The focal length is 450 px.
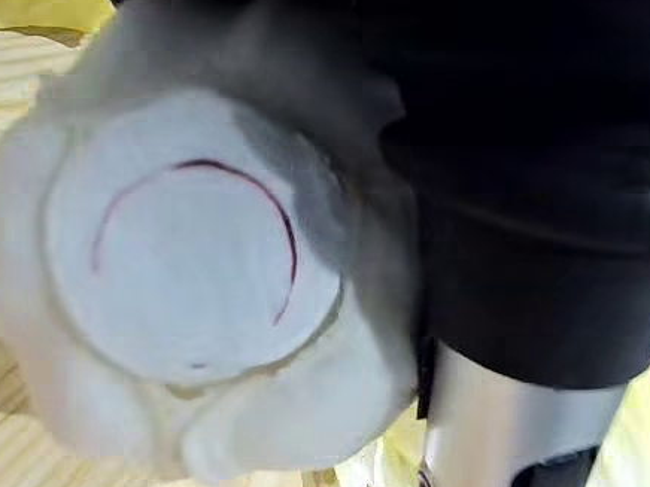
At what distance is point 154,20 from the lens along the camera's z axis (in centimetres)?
6.9

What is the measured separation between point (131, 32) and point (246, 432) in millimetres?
66

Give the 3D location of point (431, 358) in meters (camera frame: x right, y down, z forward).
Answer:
(0.018, 0.020, 0.076)

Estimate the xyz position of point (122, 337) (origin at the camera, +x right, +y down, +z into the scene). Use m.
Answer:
(-0.031, 0.014, 0.073)

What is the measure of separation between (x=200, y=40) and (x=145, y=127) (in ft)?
0.046

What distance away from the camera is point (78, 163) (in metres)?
0.067

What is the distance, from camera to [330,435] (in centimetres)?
7.8

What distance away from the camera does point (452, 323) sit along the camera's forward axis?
0.216ft

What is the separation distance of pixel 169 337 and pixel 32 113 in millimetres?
39

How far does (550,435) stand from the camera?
0.065 meters

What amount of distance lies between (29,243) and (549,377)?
7.6 cm

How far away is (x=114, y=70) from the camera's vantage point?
2.75 inches

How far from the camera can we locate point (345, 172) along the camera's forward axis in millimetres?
62

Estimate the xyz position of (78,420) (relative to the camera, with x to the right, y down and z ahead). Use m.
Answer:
(-0.039, 0.028, 0.077)

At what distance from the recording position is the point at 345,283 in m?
0.072

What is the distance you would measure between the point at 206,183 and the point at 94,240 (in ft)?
0.060

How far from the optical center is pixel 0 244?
0.231 ft
